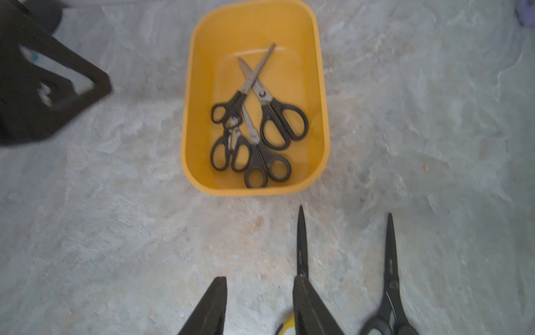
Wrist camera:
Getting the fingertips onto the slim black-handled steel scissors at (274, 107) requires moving 0.020 meters right, 0.049 meters up and 0.233 meters forward.
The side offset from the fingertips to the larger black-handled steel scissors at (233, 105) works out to 0.044 meters left.
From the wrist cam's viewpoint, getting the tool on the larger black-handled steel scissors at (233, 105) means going up.
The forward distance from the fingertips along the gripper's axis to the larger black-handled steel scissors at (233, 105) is 0.246 meters.
